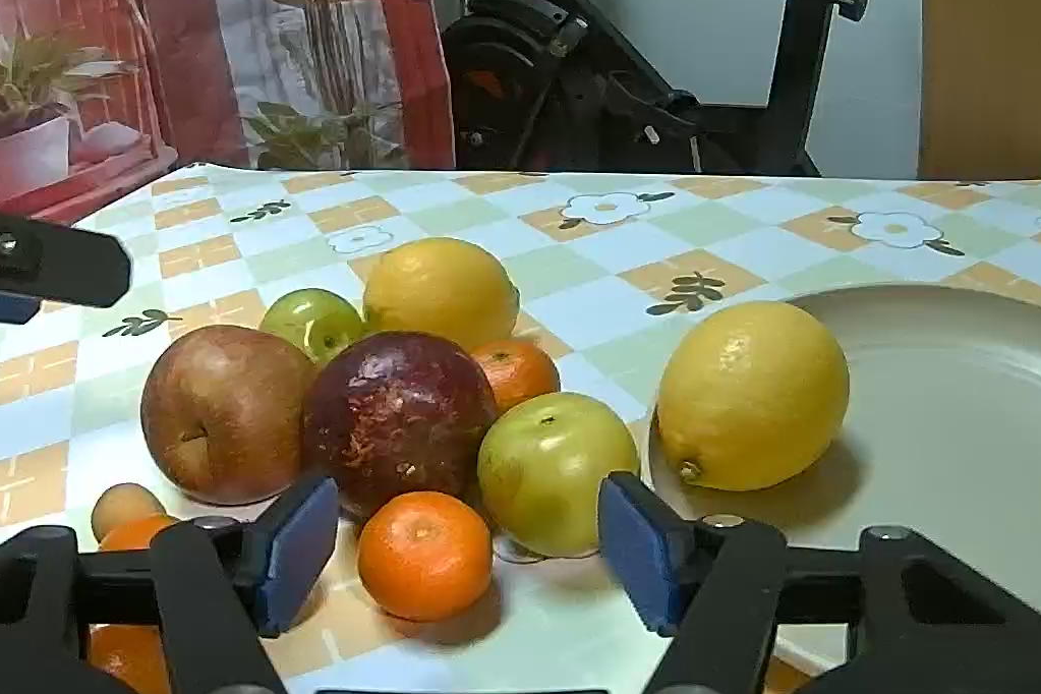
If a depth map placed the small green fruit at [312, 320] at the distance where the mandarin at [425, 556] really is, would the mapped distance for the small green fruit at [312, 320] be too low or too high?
too low
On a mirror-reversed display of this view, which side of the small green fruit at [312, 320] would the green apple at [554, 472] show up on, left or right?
left
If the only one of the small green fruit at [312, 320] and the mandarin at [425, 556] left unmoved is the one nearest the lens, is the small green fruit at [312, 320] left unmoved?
no
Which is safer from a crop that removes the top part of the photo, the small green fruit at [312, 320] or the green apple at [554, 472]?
the green apple
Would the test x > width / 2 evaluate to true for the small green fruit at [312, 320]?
no
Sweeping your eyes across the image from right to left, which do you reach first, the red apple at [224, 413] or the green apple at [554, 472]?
the green apple
